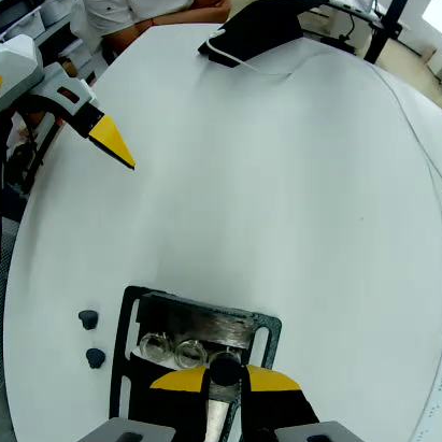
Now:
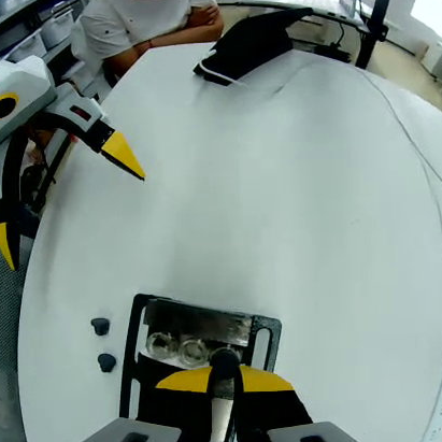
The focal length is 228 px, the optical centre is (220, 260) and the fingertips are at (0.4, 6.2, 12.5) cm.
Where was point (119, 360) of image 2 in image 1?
[108, 355]
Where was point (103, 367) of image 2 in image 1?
[92, 363]
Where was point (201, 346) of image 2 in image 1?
[199, 348]
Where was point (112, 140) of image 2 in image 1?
[101, 125]
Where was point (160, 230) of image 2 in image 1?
[152, 220]
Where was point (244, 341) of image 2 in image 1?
[244, 343]
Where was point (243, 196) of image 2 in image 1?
[242, 186]
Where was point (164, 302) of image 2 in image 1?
[158, 298]
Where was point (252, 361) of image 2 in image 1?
[249, 360]
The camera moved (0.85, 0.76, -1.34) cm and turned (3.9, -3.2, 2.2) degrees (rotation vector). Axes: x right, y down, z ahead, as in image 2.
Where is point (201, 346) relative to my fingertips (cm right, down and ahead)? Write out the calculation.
In image 1: (199, 348)
Lens distortion: small
Without the rotation = (199, 348) rotated by (-3.9, 3.2, -2.2) degrees = (215, 367)
Disparity in y = 367 - 346 = 21 px
Pixels from centre = 367 - 260 = 107 px
Depth = (focal length * move down - pixels from centre * move ahead) / disparity = (228 * 0.76 - 107 * (-1.34)) / 21 = (173.28 - (-143.38)) / 21 = 316.66 / 21 = 15.1 cm
Right of the camera ~ -1.3 cm
Down from the camera ~ 6.0 cm
From the fingertips = (right, down, depth) - fingertips = (-1.3, 6.0, 15.1) - (0.4, 6.2, 12.5) = (-1.7, -0.2, 2.6) cm
Between the fingers? no
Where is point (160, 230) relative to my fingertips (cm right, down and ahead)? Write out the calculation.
In image 1: (152, 220)
Lens distortion: small
Without the rotation = (152, 220) rotated by (-3.9, 3.2, -2.2) degrees = (165, 239)
Disparity in y = 239 - 230 = 9 px, too small to triangulate
Depth by eye ~ 22.0 cm
Right of the camera ~ -6.0 cm
Down from the camera ~ -3.0 cm
From the fingertips = (right, down, depth) - fingertips = (-6.0, -3.0, 22.0) - (0.4, 6.2, 12.5) = (-6.4, -9.2, 9.5) cm
Between the fingers? no
